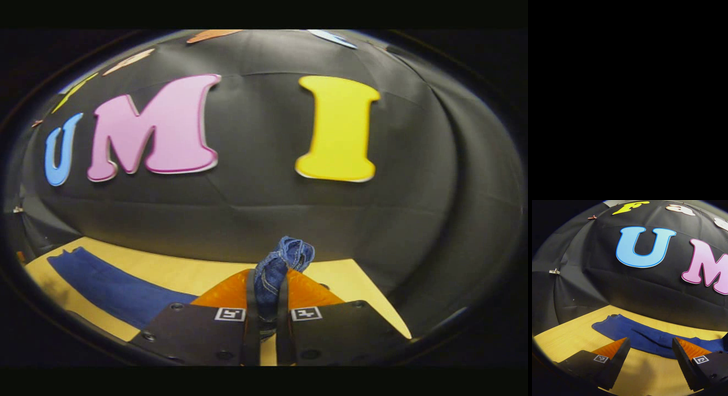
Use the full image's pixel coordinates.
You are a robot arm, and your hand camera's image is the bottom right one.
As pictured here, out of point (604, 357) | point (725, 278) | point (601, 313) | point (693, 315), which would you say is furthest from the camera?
point (601, 313)

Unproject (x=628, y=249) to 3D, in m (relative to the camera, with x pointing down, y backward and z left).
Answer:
(-0.329, -0.459, 0.030)

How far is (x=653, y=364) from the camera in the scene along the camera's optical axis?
9.68 inches

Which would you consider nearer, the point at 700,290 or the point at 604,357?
the point at 604,357

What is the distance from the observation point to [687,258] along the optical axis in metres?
0.351

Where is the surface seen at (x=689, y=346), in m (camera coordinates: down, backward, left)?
(0.081, -0.084, -0.080)

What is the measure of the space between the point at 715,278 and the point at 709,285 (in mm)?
68

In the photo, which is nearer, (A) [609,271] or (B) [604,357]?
(B) [604,357]

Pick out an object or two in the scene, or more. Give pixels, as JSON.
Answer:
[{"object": "wooden table", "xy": [582, 336]}]

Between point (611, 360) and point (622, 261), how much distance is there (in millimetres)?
540

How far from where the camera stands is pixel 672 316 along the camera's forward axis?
55.3cm

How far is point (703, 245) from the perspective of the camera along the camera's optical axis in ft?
0.918

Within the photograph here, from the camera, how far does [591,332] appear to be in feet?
1.366

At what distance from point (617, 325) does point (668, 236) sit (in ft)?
2.236

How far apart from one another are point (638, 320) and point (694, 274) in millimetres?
516

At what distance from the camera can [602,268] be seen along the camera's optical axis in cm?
58.0

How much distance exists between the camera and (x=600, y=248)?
52.9 centimetres

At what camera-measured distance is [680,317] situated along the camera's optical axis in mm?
526
